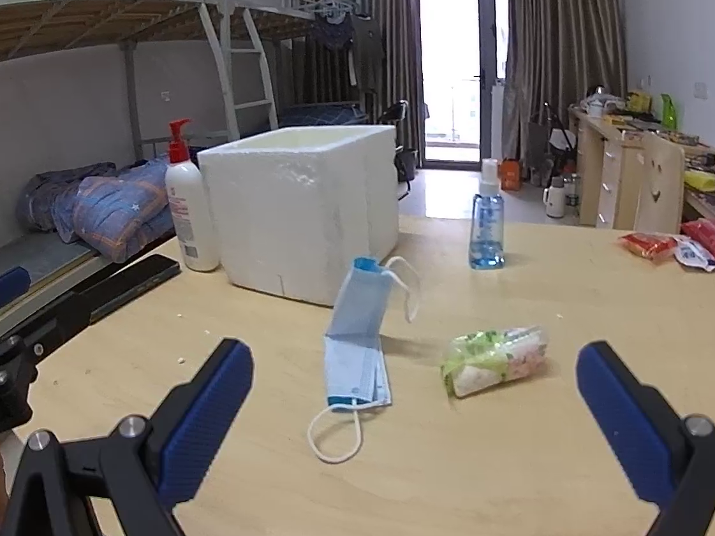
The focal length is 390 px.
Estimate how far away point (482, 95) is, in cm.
355.9
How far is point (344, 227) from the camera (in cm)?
36.6
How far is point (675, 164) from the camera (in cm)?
75.9
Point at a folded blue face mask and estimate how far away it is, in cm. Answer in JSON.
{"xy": [358, 335], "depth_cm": 32.7}
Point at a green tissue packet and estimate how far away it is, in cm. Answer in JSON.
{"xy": [493, 359], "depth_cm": 26.6}
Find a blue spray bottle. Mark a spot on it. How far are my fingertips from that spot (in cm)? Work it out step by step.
Where the fingertips would meet: pixel (417, 338), depth ≈ 12.9 cm
Blue spray bottle: pixel (487, 224), depth ≈ 43.6 cm
Forward = object depth − fingertip depth = 43.6 − 12.9 = 30.7 cm
Right of the fingertips ≈ 8.2 cm
Down from the fingertips ≈ -4.4 cm
Distance = √(forward² + right² + down²) = √(30.7² + 8.2² + (-4.4)²) = 32.1 cm
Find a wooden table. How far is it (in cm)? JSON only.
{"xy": [478, 485], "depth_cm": 19.5}
